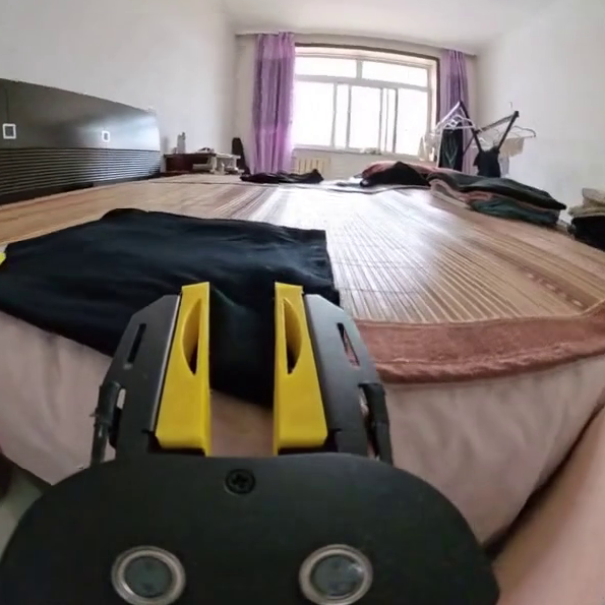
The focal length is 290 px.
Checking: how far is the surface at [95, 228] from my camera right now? The camera is 15.6 inches from the surface at [95, 228].
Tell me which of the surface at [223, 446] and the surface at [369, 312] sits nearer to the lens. The surface at [223, 446] is closer to the camera.
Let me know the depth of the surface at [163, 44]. Approximately 78.0 inches.
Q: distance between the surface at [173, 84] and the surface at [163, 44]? Around 20.0 inches, point to point.
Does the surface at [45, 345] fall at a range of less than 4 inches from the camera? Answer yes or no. No
